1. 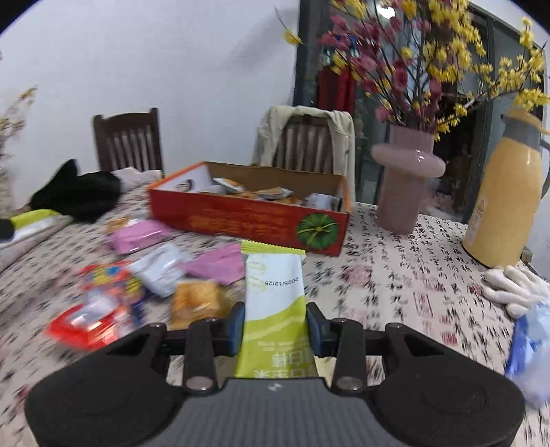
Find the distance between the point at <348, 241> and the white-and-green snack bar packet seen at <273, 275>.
About 11.0 inches
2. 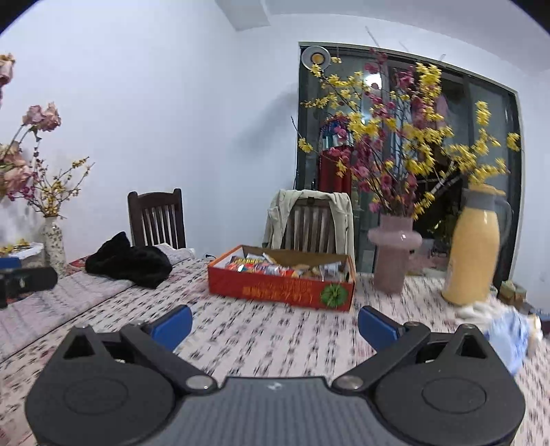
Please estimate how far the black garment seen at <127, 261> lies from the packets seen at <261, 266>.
About 14.6 inches
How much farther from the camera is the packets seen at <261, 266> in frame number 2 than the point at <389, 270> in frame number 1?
9.8 inches
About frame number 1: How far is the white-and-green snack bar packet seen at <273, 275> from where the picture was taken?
About 6.2 inches
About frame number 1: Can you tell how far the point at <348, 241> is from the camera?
About 16.1 inches
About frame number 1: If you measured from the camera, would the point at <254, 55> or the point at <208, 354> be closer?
The point at <208, 354>
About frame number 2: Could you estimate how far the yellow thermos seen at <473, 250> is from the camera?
About 19.1 inches
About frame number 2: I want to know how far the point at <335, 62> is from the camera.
About 22.7 inches
